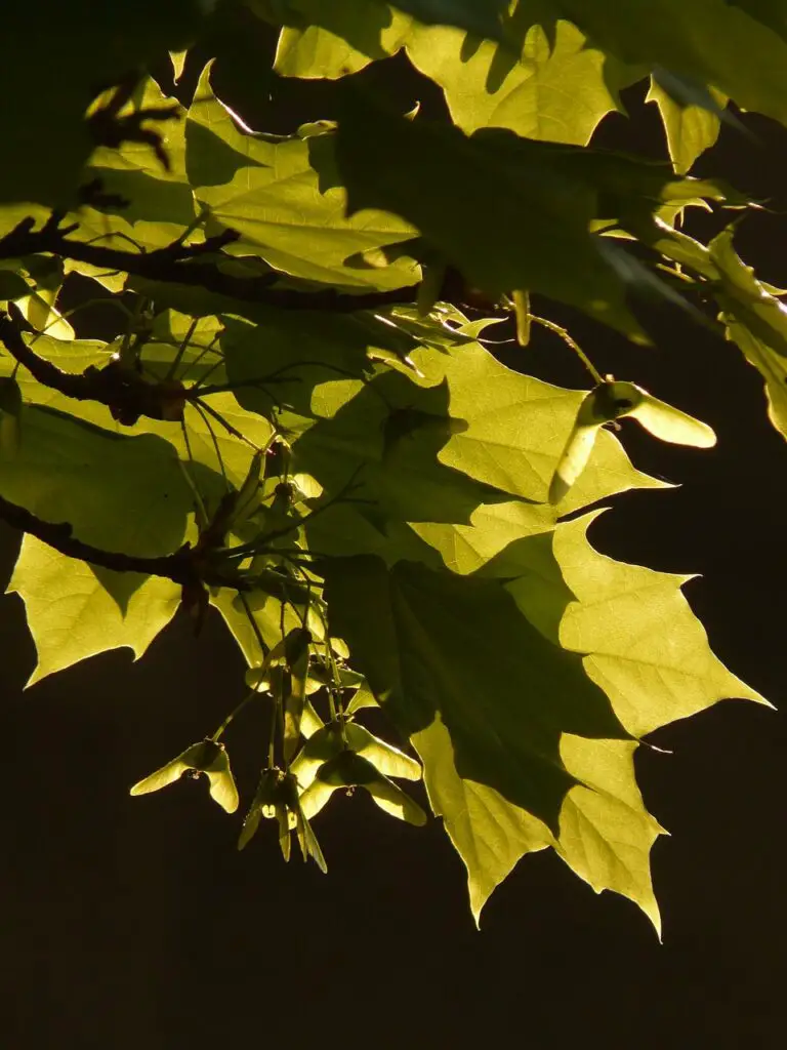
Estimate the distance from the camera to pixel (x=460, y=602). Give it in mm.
689 mm.

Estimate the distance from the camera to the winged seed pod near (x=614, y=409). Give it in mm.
664 mm.

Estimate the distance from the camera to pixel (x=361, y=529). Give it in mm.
764 mm.

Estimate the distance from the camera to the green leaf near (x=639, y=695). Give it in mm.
812 mm.

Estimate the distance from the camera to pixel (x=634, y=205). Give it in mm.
603 mm.

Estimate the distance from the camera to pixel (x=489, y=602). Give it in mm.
686 mm.

